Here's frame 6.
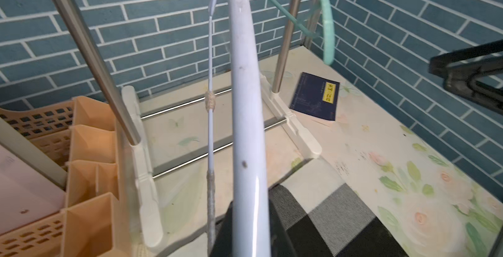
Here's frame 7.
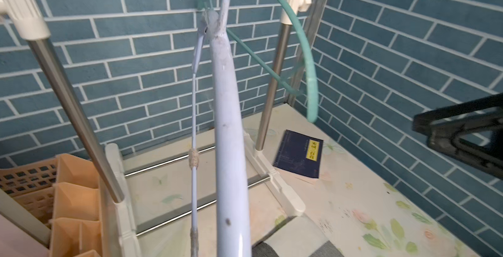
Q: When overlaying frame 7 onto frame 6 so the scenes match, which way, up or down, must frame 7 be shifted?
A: Up
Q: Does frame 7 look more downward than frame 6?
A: No
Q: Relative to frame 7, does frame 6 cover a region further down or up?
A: Down
